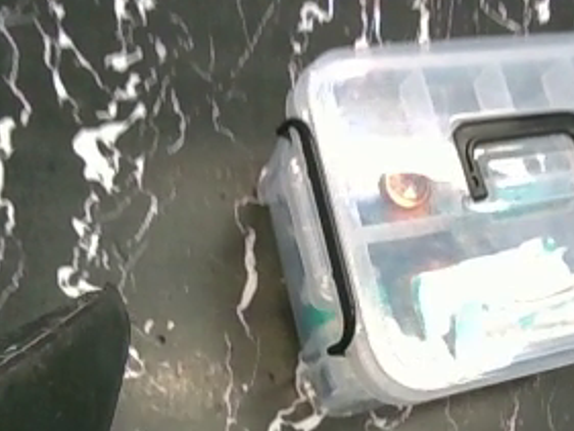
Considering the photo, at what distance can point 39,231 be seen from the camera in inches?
17.77

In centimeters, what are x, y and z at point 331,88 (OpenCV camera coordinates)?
(2.1, -5.9, 37.1)

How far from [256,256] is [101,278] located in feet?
0.287

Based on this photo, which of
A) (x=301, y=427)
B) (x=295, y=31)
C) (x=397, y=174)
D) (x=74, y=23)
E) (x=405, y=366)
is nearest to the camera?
(x=405, y=366)

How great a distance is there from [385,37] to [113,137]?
197 mm

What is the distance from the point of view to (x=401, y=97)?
37.9cm

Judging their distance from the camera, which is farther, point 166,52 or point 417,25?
point 417,25

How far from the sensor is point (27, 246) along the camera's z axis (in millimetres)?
447

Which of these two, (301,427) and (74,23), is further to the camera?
(74,23)

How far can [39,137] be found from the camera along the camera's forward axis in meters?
0.469

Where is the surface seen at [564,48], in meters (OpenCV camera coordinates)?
(0.147, -0.089, 0.412)

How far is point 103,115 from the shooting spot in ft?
1.582

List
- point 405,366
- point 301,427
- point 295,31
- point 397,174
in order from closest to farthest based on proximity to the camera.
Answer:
point 405,366, point 397,174, point 301,427, point 295,31

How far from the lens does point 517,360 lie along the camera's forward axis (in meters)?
0.351

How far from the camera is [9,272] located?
440 mm

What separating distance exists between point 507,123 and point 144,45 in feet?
0.772

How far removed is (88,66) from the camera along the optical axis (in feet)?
1.609

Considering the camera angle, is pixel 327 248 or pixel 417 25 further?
pixel 417 25

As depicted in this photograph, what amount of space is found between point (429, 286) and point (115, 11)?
0.276 metres

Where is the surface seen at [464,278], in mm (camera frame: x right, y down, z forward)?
(82, 29, 365)

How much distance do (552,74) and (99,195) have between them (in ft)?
0.847

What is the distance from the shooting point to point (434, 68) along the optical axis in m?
0.388

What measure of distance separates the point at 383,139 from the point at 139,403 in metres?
0.192
